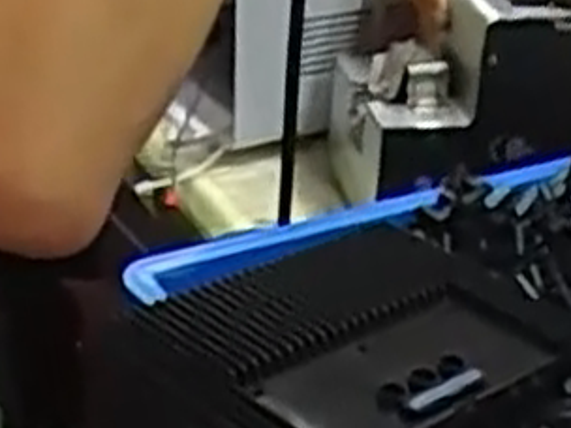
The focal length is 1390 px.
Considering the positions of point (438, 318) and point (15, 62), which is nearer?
point (15, 62)

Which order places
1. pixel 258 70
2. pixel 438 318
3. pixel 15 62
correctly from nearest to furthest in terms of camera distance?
pixel 15 62
pixel 438 318
pixel 258 70

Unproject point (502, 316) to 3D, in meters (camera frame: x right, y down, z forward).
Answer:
(0.096, 0.046, 0.613)

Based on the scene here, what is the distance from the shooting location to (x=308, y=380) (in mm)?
550

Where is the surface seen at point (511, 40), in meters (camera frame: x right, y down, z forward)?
(0.130, -0.100, 0.796)

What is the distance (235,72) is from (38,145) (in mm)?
395

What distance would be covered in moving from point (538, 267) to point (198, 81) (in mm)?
366

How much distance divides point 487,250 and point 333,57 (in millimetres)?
291

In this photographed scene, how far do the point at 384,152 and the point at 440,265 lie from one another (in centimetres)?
17.0

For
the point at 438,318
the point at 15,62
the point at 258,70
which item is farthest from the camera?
the point at 258,70

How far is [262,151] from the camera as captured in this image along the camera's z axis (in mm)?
921

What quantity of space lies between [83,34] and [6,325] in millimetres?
837

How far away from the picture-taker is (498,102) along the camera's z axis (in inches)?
31.69

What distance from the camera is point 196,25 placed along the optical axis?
0.57 metres

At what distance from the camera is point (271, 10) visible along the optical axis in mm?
910

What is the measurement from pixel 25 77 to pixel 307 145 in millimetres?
421

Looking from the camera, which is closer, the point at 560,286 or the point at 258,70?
the point at 560,286

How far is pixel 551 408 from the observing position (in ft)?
1.90

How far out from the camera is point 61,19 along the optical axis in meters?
0.55

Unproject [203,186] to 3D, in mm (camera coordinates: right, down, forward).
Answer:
(-53, -18, 924)

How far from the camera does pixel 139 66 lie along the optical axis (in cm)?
55.0

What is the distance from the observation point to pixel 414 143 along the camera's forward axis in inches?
32.06
